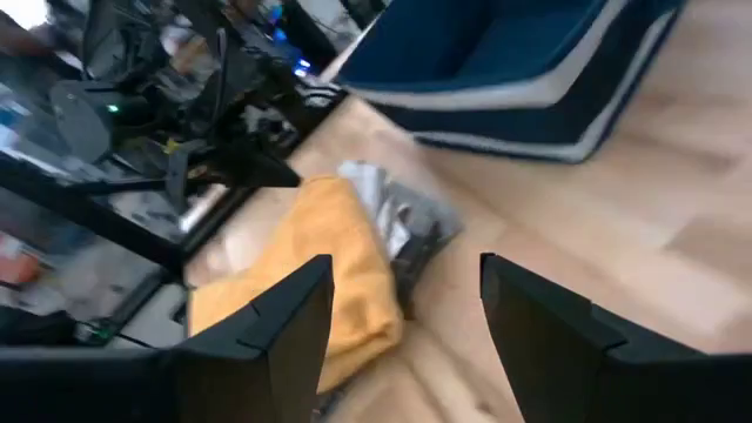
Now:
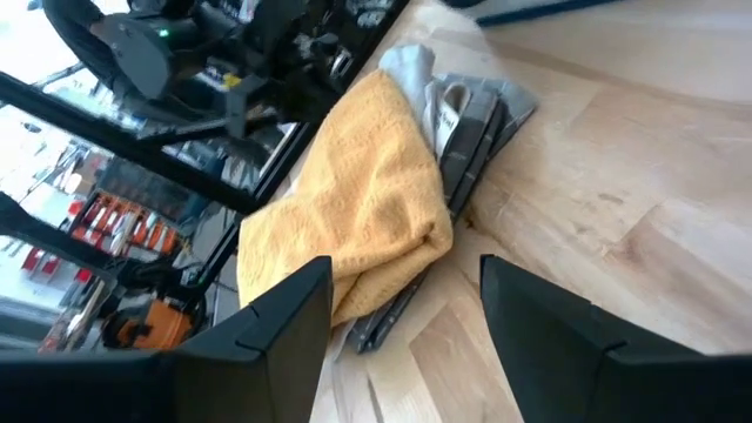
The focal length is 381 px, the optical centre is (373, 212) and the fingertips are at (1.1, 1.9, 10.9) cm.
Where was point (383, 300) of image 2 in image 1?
[340, 381]
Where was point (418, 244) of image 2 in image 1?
[374, 337]
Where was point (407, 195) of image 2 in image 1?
[368, 296]
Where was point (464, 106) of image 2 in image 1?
[411, 222]
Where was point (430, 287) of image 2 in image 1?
[377, 375]
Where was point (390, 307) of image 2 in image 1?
[339, 392]
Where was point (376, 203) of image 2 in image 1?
[340, 299]
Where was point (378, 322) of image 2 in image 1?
[329, 402]
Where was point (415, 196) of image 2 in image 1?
[375, 298]
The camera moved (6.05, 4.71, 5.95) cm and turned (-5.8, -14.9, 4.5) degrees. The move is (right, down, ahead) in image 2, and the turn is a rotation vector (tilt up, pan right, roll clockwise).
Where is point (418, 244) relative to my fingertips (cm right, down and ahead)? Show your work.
In image 1: (374, 337)
Lens distortion: small
Corrected for the turn = (374, 337) rotated by (5.8, 14.9, -4.5) degrees = (483, 295)
Parallax in x = 483 - 418 = 65 px
Pixels from centre = 483 - 373 = 110 px
Depth = (focal length · move right - pixels from centre · move ahead) / parallax = (381 · 6.05 - 110 · 5.95) / 65 = (2305.05 - 654.5) / 65 = 1650.55 / 65 = 25.4 cm
Right of the camera = (x - centre x) · depth / focal length = (418 - 373) · 25.4 / 381 = 3.0 cm
Down from the camera = (y - centre y) · depth / focal length = (244 - 212) · 25.4 / 381 = 2.1 cm
Offset = (right, down, depth) - fingertips = (3.0, 2.1, 25.4) - (1.1, 1.9, 10.9) = (1.9, 0.2, 14.5) cm
Would closing now pinch that exact spot? no
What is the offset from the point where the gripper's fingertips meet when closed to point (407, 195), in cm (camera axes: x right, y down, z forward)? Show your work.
In image 1: (368, 296)
Lens distortion: small
Corrected for the turn = (368, 296) rotated by (5.8, 14.9, -4.5) degrees = (474, 254)
Parallax in x = 474 - 407 = 67 px
Pixels from centre = 474 - 373 = 101 px
Depth = (focal length · move right - pixels from centre · move ahead) / parallax = (381 · 6.05 - 101 · 5.95) / 67 = (2305.05 - 600.95) / 67 = 1704.1 / 67 = 25.4 cm
Right of the camera = (x - centre x) · depth / focal length = (407 - 373) · 25.4 / 381 = 2.3 cm
Down from the camera = (y - centre y) · depth / focal length = (195 - 212) · 25.4 / 381 = -1.1 cm
Offset = (right, down, depth) - fingertips = (2.3, -1.1, 25.4) - (1.1, 1.9, 10.9) = (1.2, -3.0, 14.5) cm
Would closing now pinch that exact spot? no
